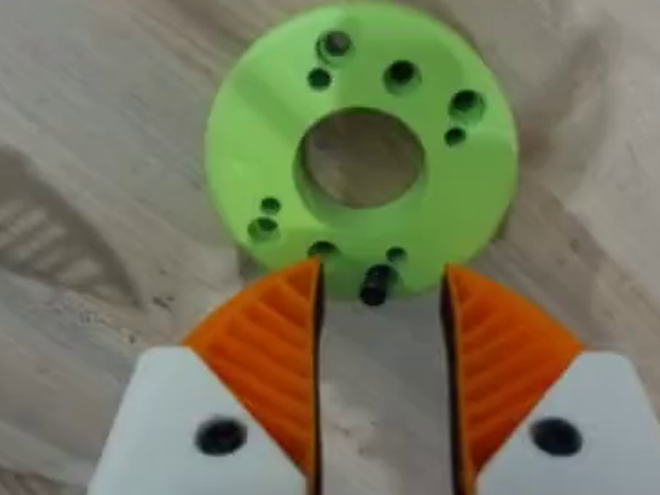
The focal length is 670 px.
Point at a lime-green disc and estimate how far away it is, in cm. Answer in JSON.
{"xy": [360, 55], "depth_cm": 17.1}
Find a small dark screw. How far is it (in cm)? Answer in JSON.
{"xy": [377, 281], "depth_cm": 20.0}
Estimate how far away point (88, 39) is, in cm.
18.9
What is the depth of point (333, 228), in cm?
20.3
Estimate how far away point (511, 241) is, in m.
0.218
